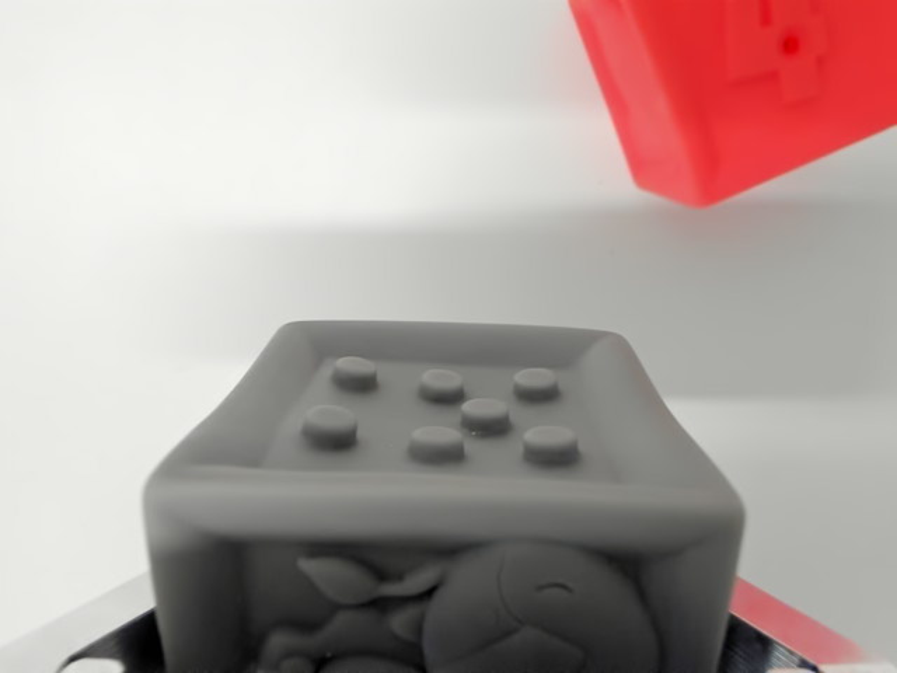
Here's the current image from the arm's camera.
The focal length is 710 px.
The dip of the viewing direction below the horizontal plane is 73 degrees.
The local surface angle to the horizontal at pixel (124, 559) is 0 degrees.
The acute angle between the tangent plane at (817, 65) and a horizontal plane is 3 degrees.
